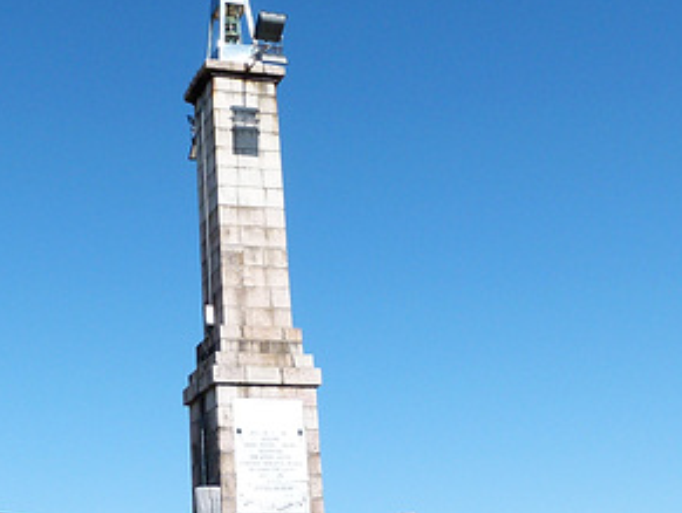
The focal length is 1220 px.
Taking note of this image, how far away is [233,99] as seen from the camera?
63.2 feet

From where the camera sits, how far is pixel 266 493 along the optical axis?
17456mm

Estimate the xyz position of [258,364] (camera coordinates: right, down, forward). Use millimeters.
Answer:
(-1215, 1575, 17932)

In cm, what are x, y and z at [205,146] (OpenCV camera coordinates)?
(-218, -177, 1938)

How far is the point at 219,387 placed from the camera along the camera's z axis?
1763 centimetres

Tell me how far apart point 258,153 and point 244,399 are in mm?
3934

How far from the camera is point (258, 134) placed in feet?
63.0

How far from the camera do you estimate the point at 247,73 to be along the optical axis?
19.4 meters

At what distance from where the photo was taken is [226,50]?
65.3 ft

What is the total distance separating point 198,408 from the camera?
18.7 metres

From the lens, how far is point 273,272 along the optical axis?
18604 mm

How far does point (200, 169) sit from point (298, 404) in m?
4.24

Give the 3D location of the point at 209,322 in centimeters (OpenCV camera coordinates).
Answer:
(-201, 100, 1856)

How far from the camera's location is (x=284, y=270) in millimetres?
18674
